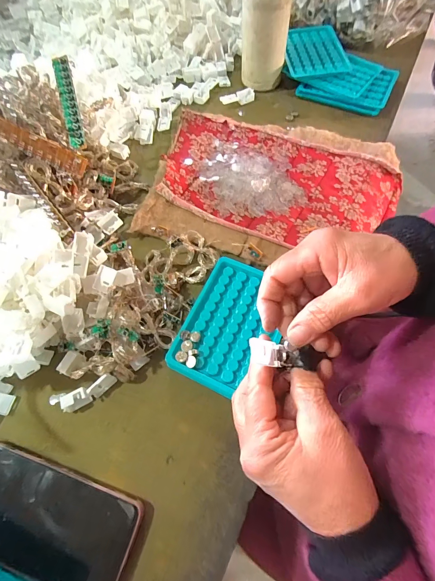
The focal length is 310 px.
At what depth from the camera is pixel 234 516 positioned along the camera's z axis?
26.9 centimetres

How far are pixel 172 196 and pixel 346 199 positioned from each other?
0.741ft

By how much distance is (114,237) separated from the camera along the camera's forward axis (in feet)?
1.277

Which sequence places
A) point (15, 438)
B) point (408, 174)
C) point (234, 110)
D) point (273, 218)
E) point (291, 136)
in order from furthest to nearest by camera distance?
1. point (408, 174)
2. point (234, 110)
3. point (291, 136)
4. point (273, 218)
5. point (15, 438)

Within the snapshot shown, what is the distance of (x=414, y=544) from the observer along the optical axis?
0.605 ft

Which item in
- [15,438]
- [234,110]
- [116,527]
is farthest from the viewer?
[234,110]

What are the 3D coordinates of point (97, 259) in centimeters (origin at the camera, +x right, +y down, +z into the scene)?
(-13.3, -3.4, 33.9)

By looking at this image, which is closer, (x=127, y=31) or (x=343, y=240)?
(x=343, y=240)

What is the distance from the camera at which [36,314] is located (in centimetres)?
29.6

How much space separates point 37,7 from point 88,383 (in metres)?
0.674

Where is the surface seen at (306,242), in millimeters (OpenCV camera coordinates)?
(69, -37, 238)

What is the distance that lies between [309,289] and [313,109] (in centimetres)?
36.5

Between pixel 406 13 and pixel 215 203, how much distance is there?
17.43 inches

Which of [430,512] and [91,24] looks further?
[91,24]

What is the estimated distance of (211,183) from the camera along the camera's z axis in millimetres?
420

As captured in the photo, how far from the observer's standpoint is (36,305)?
0.981ft

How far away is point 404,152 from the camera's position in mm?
1340

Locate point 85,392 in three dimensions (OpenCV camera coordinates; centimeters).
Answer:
(-13.1, 10.1, 30.4)

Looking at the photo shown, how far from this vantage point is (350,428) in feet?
0.914

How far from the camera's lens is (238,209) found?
0.400 meters

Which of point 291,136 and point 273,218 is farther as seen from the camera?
point 291,136

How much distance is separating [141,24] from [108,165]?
0.938 feet

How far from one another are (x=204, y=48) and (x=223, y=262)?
430mm
